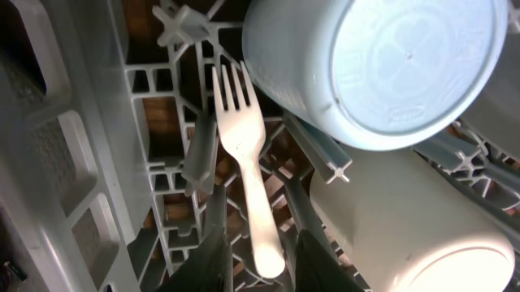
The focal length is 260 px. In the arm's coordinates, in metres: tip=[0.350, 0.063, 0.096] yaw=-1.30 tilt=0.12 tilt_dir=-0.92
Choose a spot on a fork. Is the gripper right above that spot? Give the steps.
Fork: at (239, 121)
Where the gripper would land: (245, 165)
Error right in the picture ≈ -0.003 m
Error up in the picture ≈ 0.026 m
Picture right, in the arm's axes = (cos(yaw), sin(yaw)) = (cos(-1.30), sin(-1.30)) = (0.267, -0.964)
Picture up, in the arm's axes = (-sin(yaw), cos(yaw)) = (0.964, 0.267)
Move = error right × picture right + error up × picture up = -0.003 × (0.267, -0.964) + 0.026 × (0.964, 0.267) = (0.024, 0.010) m
Goal = tip + move = (0.350, 0.063) + (0.024, 0.010) = (0.374, 0.073) m
Length of the move = √(0.024² + 0.010²) = 0.026 m
Lined up (within 0.02 m)? 0.026 ≥ 0.02, so no
